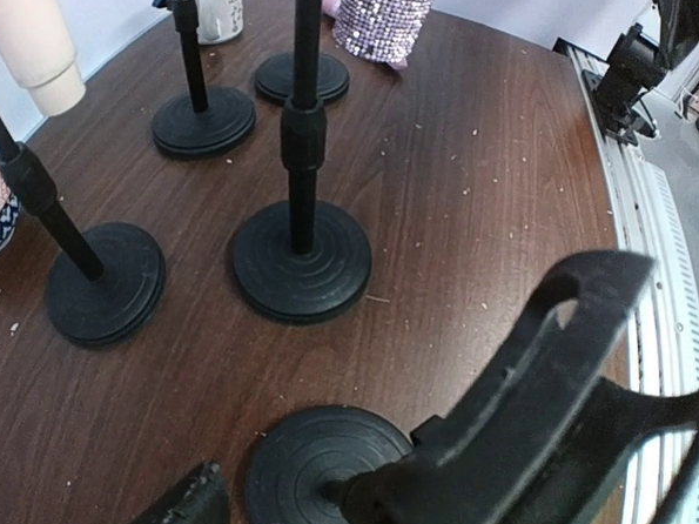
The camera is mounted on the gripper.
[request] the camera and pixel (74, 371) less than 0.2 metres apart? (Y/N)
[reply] N
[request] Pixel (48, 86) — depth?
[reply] 12.4 centimetres
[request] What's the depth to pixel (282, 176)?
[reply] 35.6 centimetres
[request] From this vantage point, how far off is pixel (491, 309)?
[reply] 30.5 centimetres
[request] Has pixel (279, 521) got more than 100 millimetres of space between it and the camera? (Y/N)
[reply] Y
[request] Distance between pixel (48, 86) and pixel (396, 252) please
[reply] 27.0 centimetres
